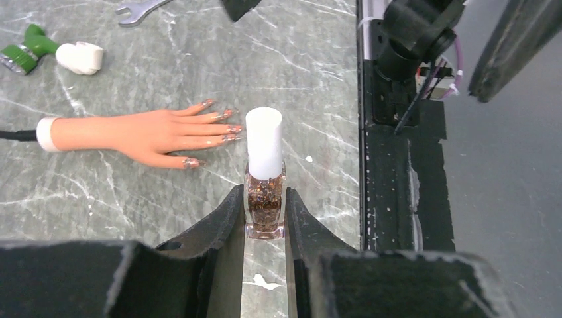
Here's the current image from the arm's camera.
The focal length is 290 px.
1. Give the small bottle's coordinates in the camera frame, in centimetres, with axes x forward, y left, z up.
(12.9, 0.7, -1.0)
